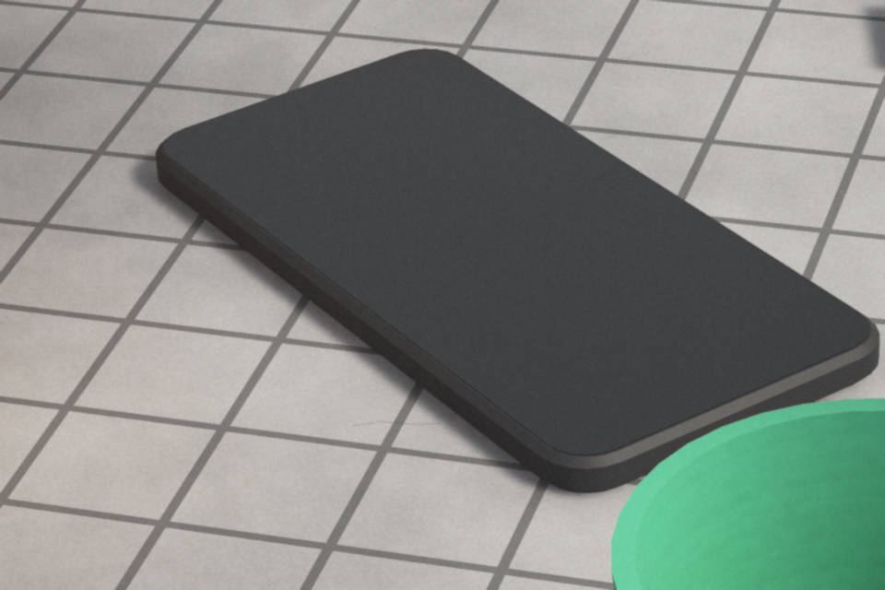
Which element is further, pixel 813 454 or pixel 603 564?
pixel 603 564

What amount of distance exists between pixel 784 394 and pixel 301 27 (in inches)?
7.85

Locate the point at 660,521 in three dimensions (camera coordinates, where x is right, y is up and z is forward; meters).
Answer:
(0.028, -0.029, 0.427)

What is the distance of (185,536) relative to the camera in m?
0.616

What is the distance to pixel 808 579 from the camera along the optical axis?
1.473 feet

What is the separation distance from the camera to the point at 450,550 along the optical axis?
60.8 cm

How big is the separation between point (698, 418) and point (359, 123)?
0.136m

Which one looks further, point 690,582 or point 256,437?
point 256,437

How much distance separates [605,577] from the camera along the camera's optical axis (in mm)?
599

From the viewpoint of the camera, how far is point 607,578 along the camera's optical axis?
0.599 meters

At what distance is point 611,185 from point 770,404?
8.4cm

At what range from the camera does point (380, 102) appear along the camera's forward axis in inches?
29.07

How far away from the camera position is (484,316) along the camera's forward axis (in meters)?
0.660

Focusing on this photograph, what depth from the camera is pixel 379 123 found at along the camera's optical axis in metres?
0.730

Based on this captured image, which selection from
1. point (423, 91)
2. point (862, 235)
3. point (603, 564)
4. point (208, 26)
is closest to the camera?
point (603, 564)

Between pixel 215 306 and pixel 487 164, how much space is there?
69 millimetres

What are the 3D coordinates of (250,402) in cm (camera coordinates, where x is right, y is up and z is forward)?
(-3.7, -2.1, 65.4)

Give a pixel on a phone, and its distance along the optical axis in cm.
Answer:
[515, 266], 67.6 cm
